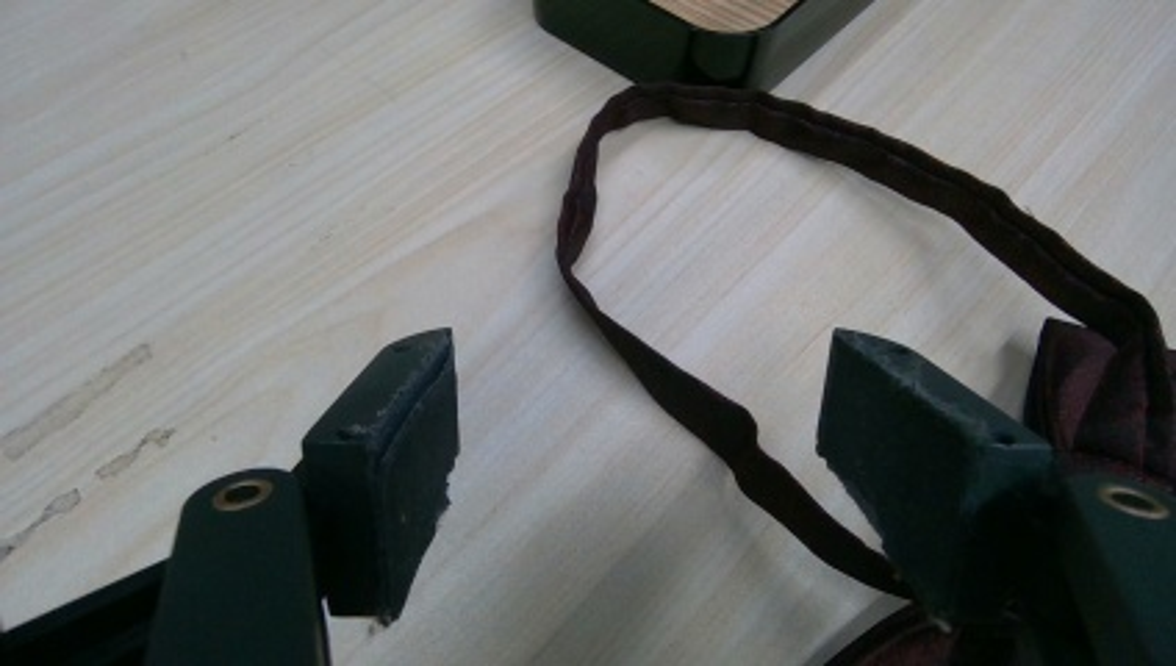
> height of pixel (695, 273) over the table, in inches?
0.0 inches.
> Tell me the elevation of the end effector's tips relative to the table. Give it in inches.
1.4 inches.
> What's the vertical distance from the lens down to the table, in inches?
5.5 inches.
